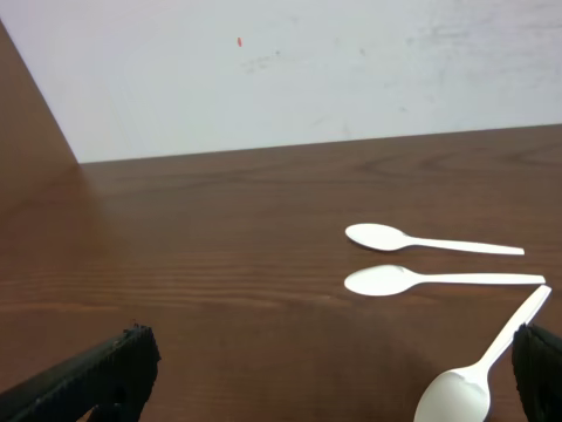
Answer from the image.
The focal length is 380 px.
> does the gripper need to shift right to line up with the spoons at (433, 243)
yes
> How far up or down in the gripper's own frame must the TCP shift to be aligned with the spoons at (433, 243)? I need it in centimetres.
11.9 centimetres down.
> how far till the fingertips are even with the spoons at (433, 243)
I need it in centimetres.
25.1 centimetres forward.
